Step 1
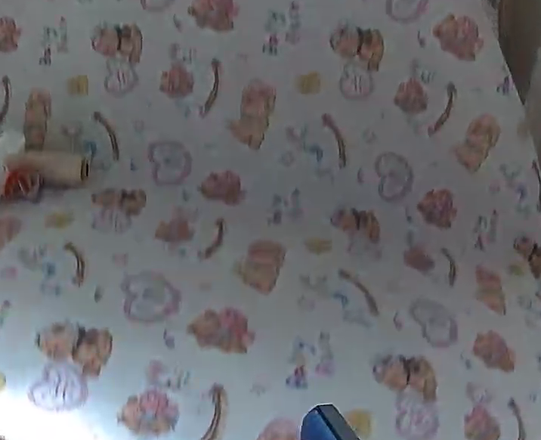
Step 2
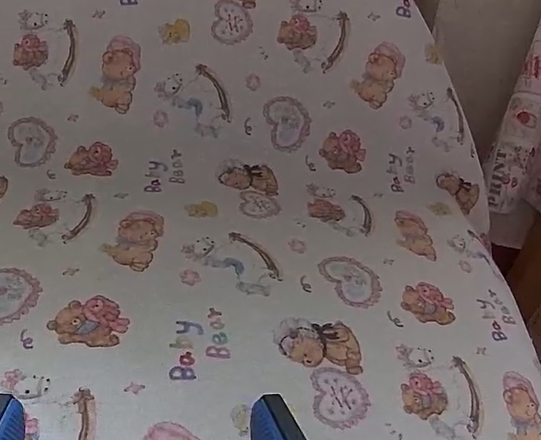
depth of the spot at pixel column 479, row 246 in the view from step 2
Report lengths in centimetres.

Maybe 29.4 cm.

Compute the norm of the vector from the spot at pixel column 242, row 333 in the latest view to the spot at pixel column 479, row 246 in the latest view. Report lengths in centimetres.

Estimated: 18.8 cm.

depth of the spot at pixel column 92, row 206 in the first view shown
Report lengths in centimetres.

Estimated at 29.9 cm.

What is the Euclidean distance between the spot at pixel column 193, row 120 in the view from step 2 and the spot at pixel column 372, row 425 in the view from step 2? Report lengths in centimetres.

Estimated: 20.9 cm.

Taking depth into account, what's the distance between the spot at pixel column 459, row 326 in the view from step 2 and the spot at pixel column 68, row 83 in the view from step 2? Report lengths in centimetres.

Approximately 26.7 cm.

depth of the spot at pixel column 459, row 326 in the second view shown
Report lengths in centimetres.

Its depth is about 22.6 cm.

